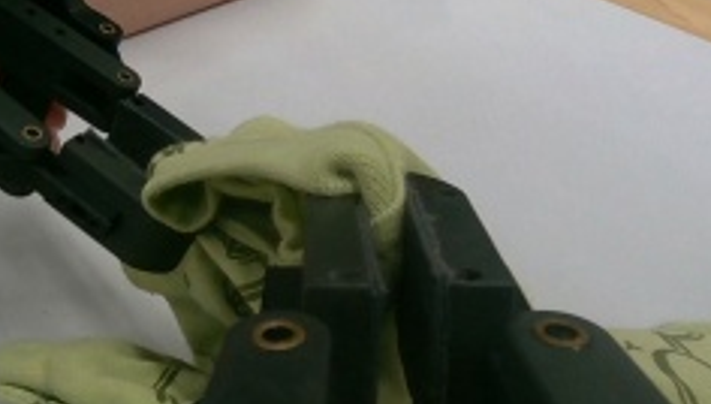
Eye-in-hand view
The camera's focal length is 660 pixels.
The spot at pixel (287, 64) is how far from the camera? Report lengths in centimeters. ~37.6 cm
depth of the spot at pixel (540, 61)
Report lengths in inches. ~14.8 in
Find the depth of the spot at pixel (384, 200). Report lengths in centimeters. ~10.3 cm
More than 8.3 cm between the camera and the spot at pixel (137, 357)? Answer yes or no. yes
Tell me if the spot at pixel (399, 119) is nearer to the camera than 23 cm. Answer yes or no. no
